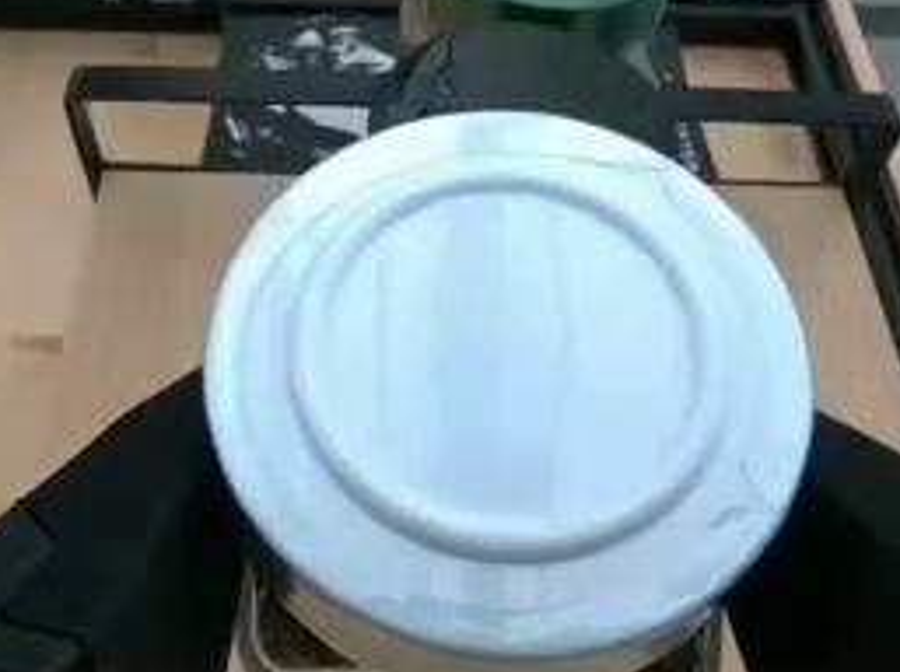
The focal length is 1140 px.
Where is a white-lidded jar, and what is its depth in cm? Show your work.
Position in the image: (516, 390)
Endpoints: (240, 502), (789, 301)
Size in the image = sqrt((789 - 240)**2 + (502 - 301)**2) = 585 px
Actual size ~ 4.3 cm
Depth = focal length * actual size / size in the image = 1140 * 4.3 / 585 = 8.4 cm
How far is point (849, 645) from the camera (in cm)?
7.8
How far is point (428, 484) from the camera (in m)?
0.08
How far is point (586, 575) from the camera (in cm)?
7.5
